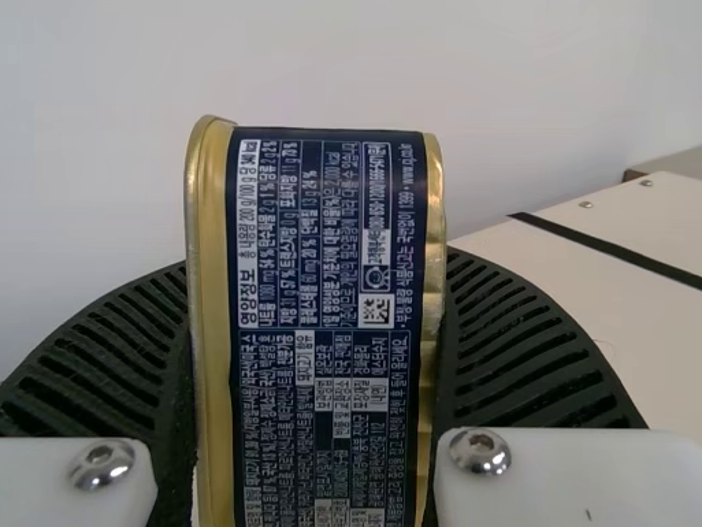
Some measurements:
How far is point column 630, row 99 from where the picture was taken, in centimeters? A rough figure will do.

63

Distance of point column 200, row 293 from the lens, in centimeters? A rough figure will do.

10

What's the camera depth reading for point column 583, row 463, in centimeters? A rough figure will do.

7

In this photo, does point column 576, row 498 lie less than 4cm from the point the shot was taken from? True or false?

false

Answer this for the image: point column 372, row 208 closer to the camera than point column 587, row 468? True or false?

false

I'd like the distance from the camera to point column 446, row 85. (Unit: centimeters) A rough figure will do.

49

